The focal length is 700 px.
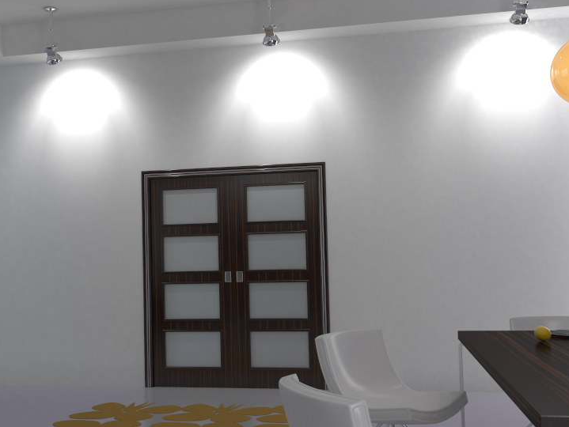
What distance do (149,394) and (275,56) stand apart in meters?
3.31

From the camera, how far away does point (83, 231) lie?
6734 millimetres

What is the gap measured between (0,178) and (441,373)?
4.62 metres

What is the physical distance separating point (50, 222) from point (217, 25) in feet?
8.22

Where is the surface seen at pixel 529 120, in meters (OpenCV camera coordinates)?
(2.10, -0.80, 6.22)

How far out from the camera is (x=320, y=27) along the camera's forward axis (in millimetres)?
6220

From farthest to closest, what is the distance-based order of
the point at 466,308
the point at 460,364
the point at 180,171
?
the point at 180,171 → the point at 466,308 → the point at 460,364

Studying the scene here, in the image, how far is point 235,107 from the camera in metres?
6.59

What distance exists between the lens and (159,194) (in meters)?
6.67

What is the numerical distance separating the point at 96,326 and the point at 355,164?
2.91 metres

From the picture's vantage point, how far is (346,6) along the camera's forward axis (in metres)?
6.20

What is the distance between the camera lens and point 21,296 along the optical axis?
6.78 m

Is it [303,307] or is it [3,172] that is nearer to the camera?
[303,307]

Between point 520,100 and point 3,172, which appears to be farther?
point 3,172

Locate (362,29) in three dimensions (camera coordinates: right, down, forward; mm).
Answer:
(689, -1629, 6308)

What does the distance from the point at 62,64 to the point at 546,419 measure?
6.14 m

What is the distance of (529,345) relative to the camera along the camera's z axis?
317cm

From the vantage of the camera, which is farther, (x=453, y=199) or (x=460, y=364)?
(x=453, y=199)

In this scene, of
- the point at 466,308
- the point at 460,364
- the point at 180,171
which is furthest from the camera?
the point at 180,171

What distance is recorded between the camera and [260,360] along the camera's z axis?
6459 millimetres

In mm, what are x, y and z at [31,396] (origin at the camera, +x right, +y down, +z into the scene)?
(-2280, 1651, 6161)

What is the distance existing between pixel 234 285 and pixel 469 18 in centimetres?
312

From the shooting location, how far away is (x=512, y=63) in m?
6.27
